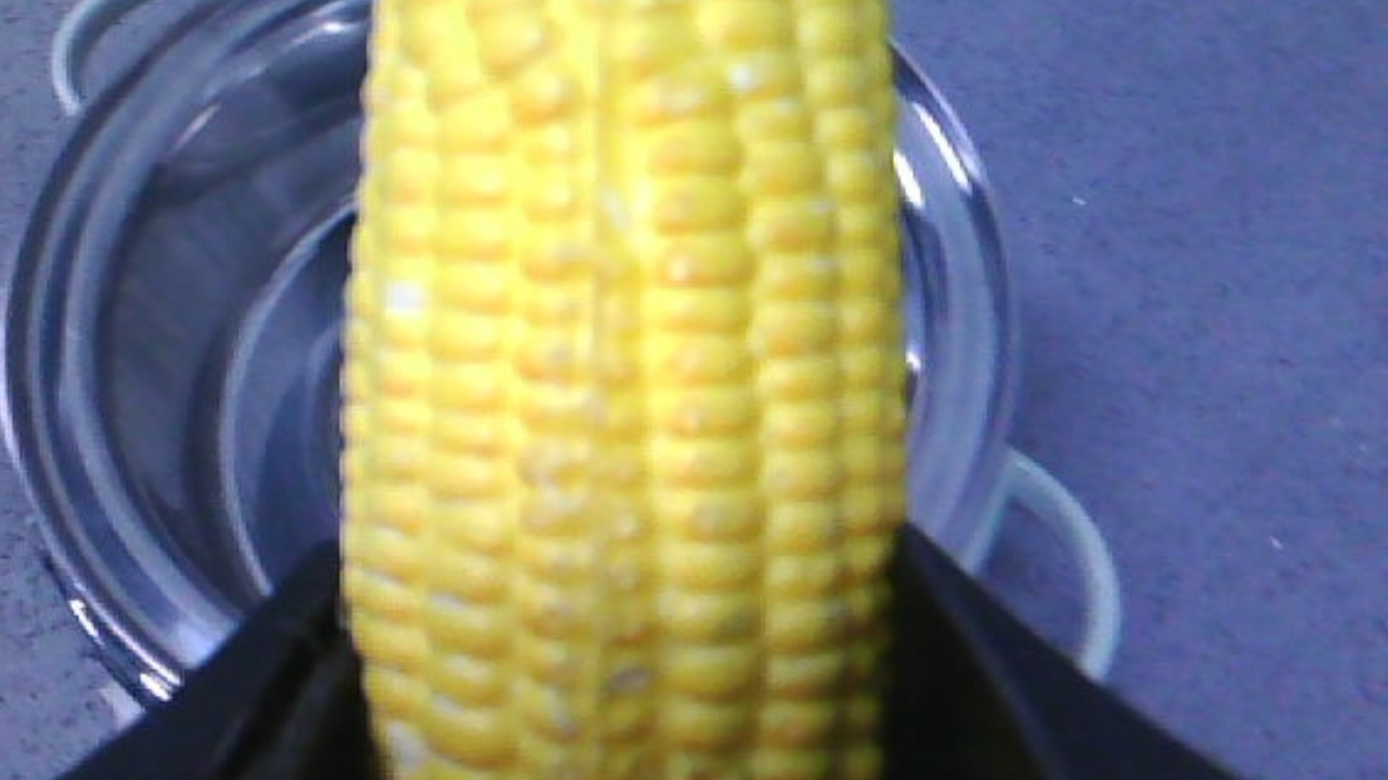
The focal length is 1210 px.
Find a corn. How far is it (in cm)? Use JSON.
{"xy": [626, 424], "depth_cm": 8.0}
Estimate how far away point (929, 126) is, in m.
0.304
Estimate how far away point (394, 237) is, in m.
0.086
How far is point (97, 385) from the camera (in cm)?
28.8
